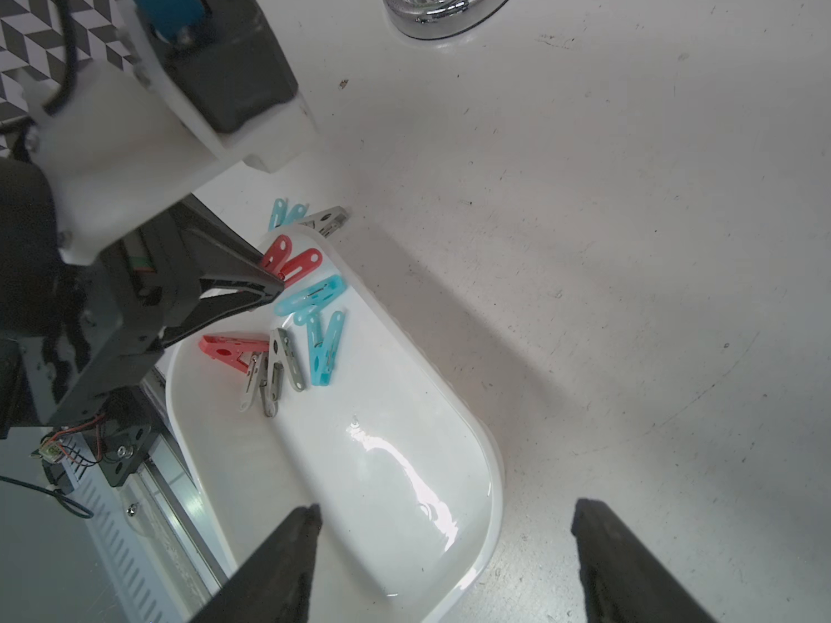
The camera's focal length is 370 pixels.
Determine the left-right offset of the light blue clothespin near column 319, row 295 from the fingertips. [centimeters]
8.1 cm left
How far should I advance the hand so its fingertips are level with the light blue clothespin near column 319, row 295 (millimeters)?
209 mm
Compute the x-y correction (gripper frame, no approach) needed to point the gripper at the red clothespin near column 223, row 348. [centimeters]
15.7 cm left; 7.9 cm down
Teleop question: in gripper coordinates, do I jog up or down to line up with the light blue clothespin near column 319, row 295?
down
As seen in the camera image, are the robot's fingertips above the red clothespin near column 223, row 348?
no
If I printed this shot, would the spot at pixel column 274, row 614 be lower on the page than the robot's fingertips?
yes
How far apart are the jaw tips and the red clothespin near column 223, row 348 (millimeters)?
257 mm
